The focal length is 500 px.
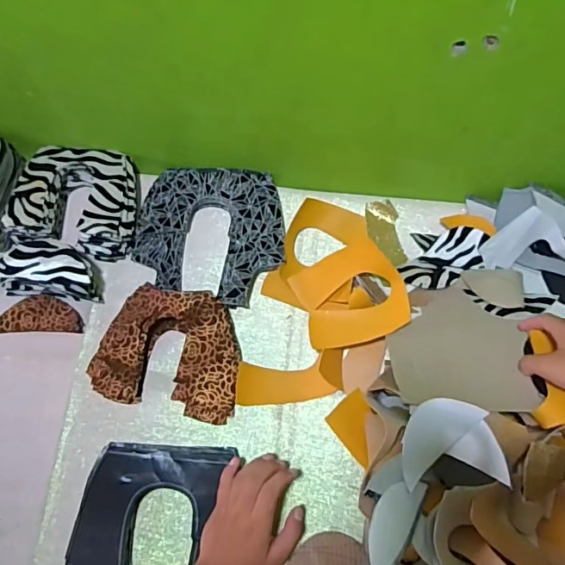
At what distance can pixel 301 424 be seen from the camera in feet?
1.952

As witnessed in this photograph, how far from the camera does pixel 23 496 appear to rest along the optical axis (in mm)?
589

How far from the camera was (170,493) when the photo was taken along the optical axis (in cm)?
58.2

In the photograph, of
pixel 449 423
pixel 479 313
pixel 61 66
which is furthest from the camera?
pixel 479 313

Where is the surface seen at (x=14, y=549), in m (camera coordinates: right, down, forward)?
(-0.305, 0.303, 0.568)

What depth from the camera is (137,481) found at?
1.805 feet

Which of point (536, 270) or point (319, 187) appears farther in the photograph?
point (319, 187)

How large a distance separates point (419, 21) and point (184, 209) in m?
0.370

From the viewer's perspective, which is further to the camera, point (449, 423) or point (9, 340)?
point (9, 340)

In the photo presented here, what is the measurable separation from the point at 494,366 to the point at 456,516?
16.1cm

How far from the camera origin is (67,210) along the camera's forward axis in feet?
2.322

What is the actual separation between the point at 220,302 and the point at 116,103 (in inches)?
10.56

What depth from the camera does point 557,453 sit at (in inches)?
17.87

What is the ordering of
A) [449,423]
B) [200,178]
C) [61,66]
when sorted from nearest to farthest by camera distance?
[449,423], [61,66], [200,178]

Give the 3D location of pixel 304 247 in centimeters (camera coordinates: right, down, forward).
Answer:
(3.0, -4.7, 67.0)

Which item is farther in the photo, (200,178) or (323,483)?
(200,178)

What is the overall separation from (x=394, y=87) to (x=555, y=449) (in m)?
0.377

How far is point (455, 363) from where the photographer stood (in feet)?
1.780

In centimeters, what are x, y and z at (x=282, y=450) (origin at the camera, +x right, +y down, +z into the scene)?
(-0.1, 19.8, 58.9)

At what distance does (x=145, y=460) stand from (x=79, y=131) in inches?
16.86

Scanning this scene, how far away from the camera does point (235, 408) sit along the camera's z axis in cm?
60.1

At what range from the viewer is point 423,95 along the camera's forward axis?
501mm

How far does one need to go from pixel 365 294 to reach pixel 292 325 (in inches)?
4.12
